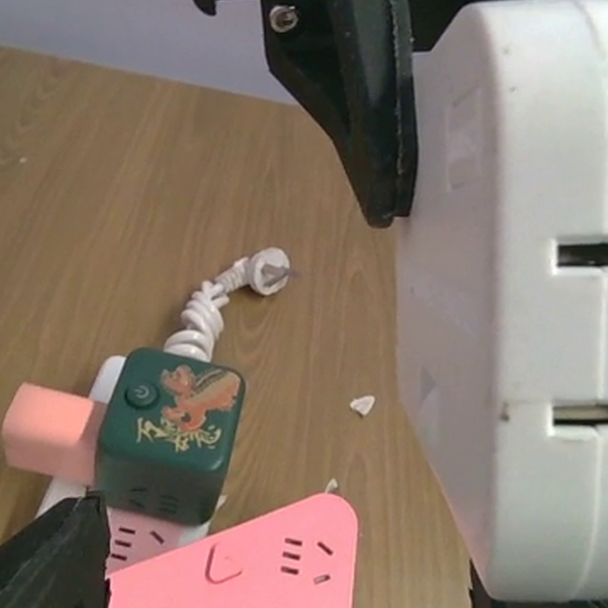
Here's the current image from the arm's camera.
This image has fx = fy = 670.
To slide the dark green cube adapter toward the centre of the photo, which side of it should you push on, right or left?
left
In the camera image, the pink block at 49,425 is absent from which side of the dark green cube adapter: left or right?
right
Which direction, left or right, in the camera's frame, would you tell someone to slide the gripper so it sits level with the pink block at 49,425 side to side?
left
